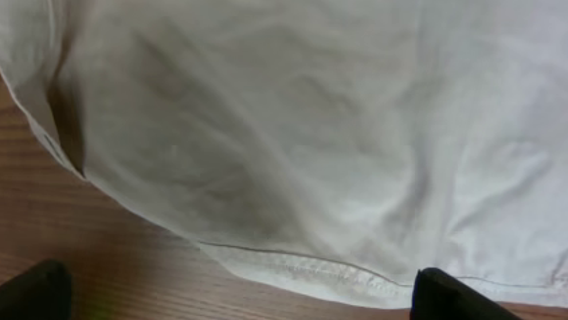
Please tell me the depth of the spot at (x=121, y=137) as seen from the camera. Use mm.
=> 223 mm.
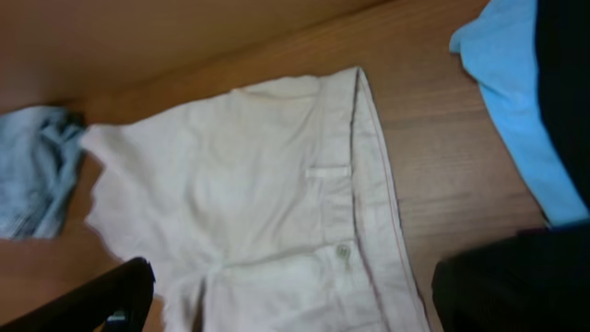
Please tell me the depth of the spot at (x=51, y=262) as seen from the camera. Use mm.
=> 591 mm.
